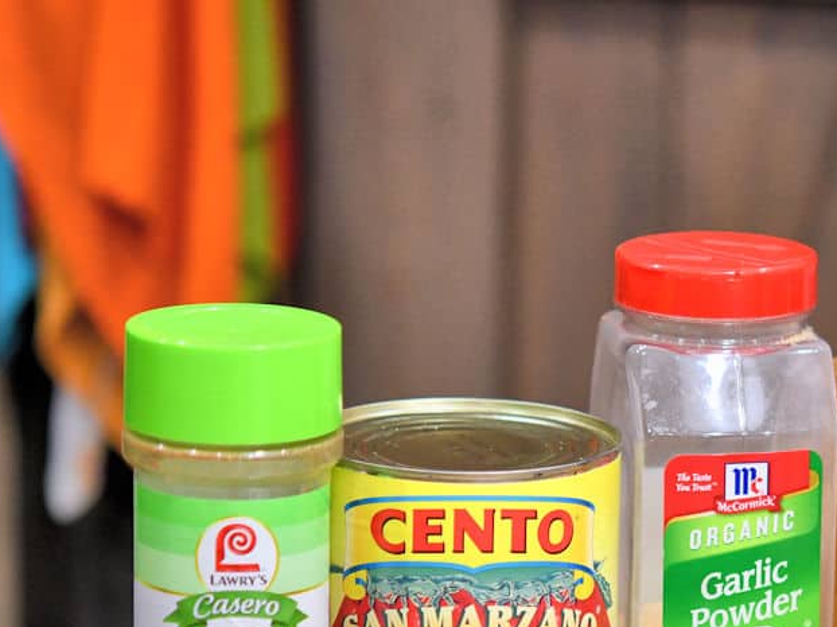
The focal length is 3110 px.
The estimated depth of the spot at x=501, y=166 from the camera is 1492 mm.
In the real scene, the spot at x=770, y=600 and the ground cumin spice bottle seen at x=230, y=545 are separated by 211 mm, point to point.
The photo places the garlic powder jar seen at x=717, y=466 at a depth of 1114 mm.
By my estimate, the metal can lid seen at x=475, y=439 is 1127 mm from the camera.
